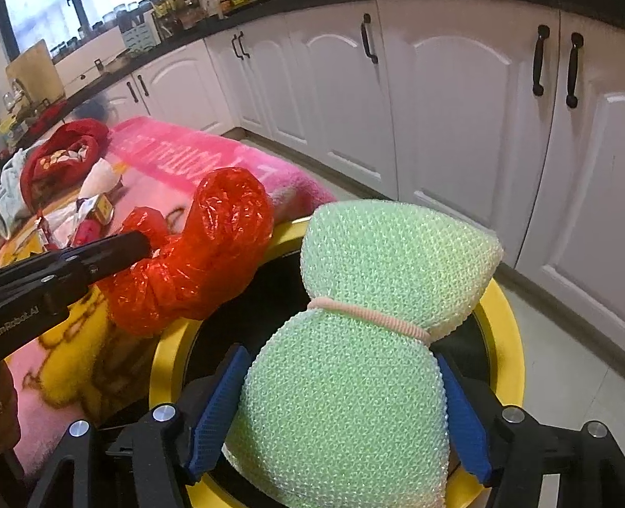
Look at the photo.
Give the depth of the green bubble wrap at column 367, row 386 relative to the camera. Answer in m. -> 0.086
Guess how far the yellow-rimmed bin at column 505, row 339 is from the lens. Answer in m. -> 0.169
How far away from the viewer does pixel column 157, row 62 sit (m)? -> 1.247
Pixel column 291, row 249 farther than pixel column 350, row 386 by (m)? -> 0.207
For this image, determine the depth of pixel column 499, row 301. Answer in m. -> 0.187
I need the depth offset of pixel column 472, row 135 relative to pixel column 501, row 28, please. Answer in m. -> 0.203
